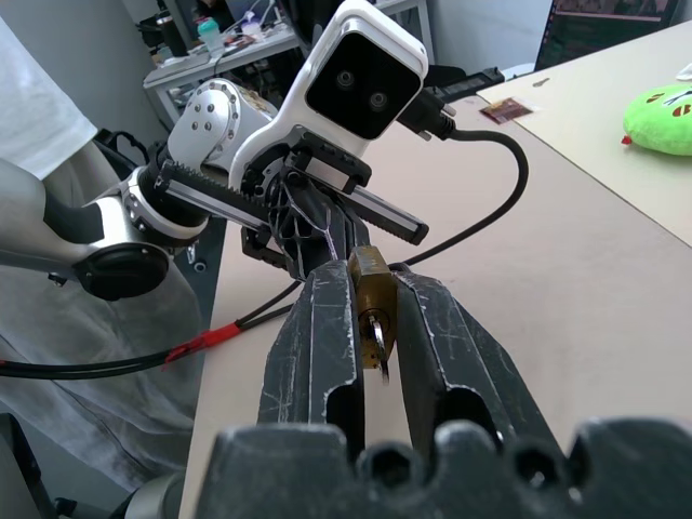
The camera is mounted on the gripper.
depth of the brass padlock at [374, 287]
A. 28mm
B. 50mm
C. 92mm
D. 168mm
C.
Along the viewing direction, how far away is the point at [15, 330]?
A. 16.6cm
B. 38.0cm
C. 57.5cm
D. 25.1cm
C.
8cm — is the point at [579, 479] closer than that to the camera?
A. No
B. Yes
B.
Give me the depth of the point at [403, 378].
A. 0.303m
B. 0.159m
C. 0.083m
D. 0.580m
C.
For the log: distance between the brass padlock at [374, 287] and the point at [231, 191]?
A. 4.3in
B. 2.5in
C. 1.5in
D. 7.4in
A.
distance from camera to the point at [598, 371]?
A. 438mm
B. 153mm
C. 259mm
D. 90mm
C.
